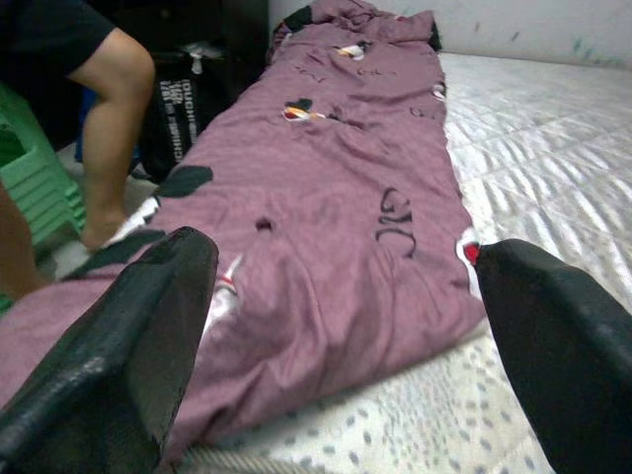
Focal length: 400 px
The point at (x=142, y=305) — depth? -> 6.4 cm
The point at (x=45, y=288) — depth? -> 38.1 cm
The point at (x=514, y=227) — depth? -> 52.2 cm
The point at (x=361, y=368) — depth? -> 30.4 cm
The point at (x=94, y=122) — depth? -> 88.6 cm
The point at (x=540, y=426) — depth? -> 7.6 cm
